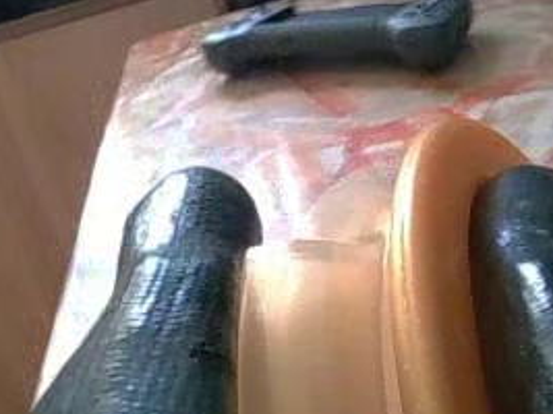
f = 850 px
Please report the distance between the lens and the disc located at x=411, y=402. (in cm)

~7.8 centimeters

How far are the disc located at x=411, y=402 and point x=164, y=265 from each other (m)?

~0.028 meters

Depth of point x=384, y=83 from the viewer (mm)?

~564 millimeters

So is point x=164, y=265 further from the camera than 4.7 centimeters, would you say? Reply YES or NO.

YES

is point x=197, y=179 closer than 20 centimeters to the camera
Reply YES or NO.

YES

